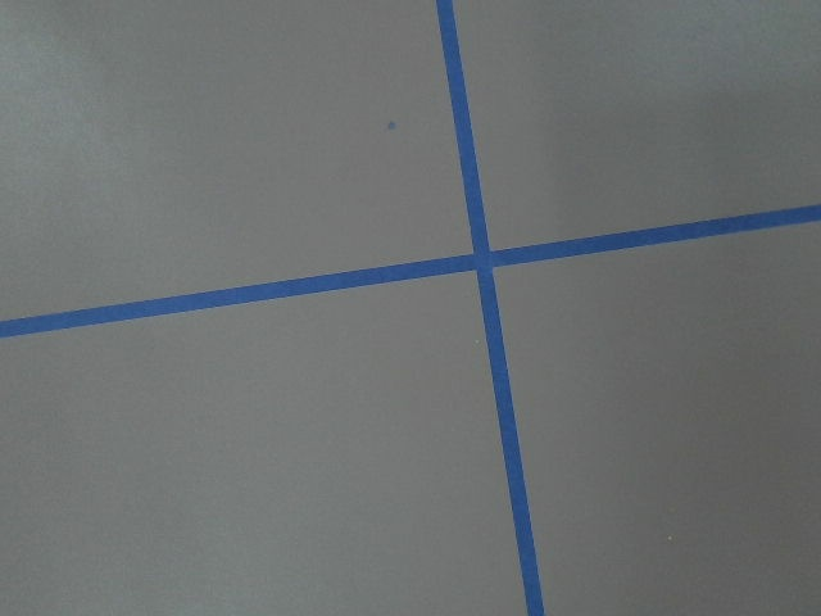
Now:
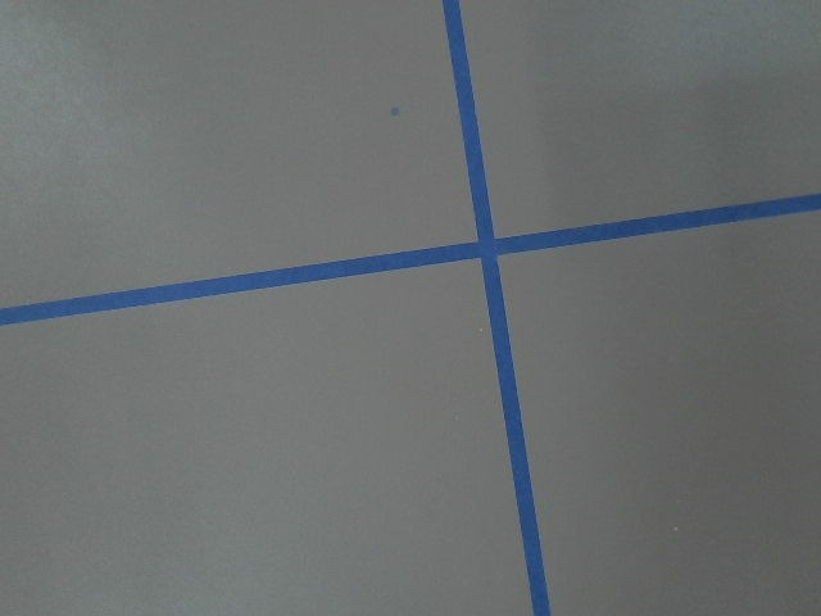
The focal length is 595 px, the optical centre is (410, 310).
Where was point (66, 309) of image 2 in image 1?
[66, 322]
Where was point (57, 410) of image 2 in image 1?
[57, 421]
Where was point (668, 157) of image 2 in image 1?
[662, 170]
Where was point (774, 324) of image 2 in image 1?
[766, 334]
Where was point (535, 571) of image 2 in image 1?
[531, 581]
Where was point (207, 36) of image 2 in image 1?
[205, 52]
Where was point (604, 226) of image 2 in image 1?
[599, 238]
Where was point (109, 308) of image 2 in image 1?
[109, 320]
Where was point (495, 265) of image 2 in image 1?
[491, 277]
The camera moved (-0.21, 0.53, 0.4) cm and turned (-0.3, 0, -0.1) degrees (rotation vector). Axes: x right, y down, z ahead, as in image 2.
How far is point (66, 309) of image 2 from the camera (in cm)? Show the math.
Same point in image 1: (66, 322)
Lens distortion: small
Corrected for the turn = (66, 322) rotated by (0.3, 0, 0.1) degrees = (66, 318)
Disparity in y = 318 - 309 = 9 px, too small to triangulate
Depth by eye ≈ 36.4 cm
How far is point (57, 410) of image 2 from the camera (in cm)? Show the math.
Same point in image 1: (57, 421)
Lens distortion: small
Corrected for the turn = (57, 421) rotated by (0.3, 0, 0.1) degrees = (57, 417)
Disparity in y = 417 - 410 = 7 px, too small to triangulate
Depth by eye ≈ 36.2 cm
